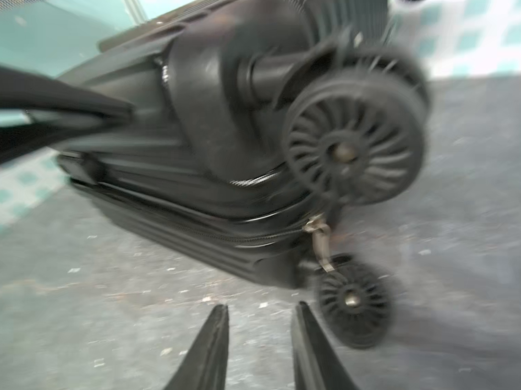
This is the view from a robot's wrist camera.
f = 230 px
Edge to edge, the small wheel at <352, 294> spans 5.6 centimetres.
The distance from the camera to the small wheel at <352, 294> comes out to 18.7 centimetres.
